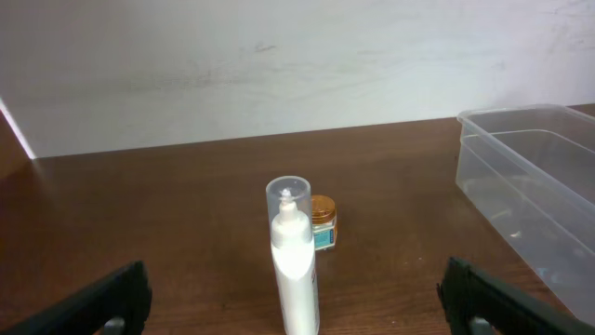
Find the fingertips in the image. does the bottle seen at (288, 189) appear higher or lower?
higher

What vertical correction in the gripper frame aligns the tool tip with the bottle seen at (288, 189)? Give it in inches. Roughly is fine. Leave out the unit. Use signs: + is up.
-1

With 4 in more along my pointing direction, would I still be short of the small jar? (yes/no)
yes

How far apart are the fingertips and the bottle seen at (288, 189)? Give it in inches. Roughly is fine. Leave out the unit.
4

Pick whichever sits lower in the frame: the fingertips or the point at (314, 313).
the point at (314, 313)

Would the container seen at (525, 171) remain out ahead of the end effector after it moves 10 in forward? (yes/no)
no

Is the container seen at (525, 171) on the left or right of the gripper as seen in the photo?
right

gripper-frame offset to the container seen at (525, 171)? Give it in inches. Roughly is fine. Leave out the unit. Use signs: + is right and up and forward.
8, -2, 7

